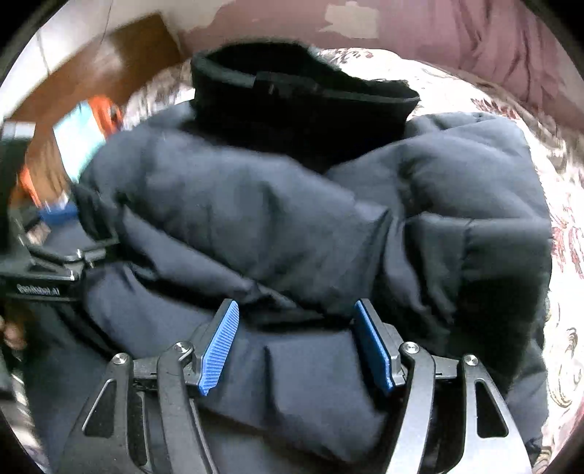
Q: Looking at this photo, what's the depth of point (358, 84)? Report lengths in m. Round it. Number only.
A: 0.15
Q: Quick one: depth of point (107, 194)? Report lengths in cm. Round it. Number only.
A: 12
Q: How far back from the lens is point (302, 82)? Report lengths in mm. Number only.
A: 155
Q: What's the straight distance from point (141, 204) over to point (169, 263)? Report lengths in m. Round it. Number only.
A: 0.05
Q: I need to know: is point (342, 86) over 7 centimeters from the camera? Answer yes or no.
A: yes
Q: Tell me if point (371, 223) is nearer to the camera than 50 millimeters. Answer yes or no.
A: no
